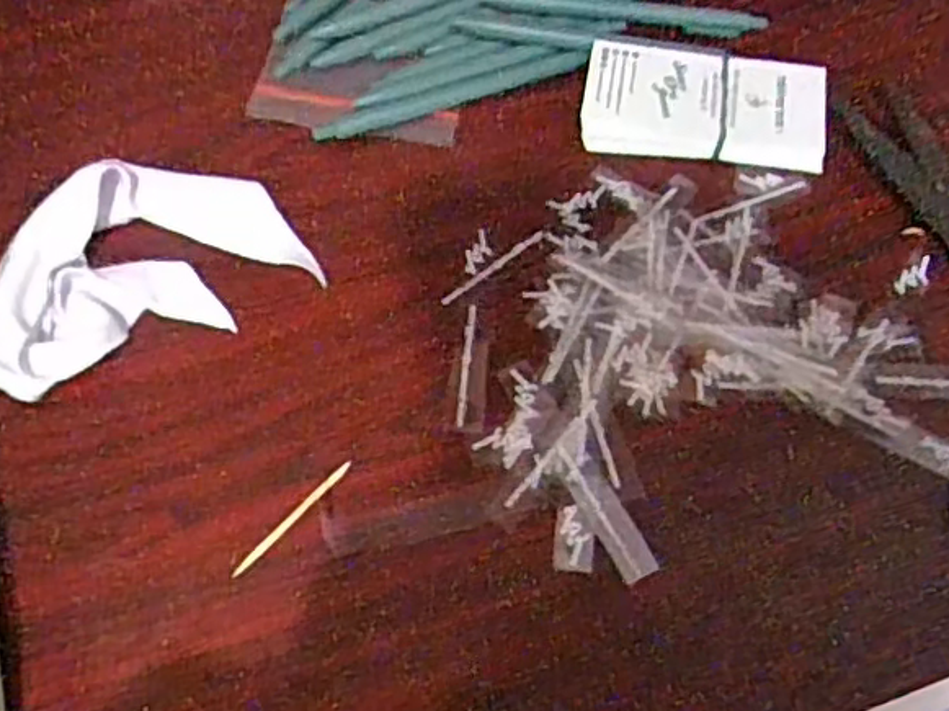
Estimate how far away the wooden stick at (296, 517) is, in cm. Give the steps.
Endpoints: (232, 578), (351, 461)
Real size ≈ 6.3 cm
Size in pixels = √((351 - 232)² + (578 - 461)²) = 167 px
Focal length ≈ 930 px
Distance from the camera = focal length × real size / size in pixels = 930 × 6.3 / 167 = 35.1 cm
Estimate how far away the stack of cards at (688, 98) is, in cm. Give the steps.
Endpoints: (582, 94), (826, 117)
Real size ≈ 11.8 cm
Size in pixels = √((826 - 582)² + (117 - 94)²) = 245 px
Distance from the camera = focal length × real size / size in pixels = 930 × 11.8 / 245 = 44.8 cm
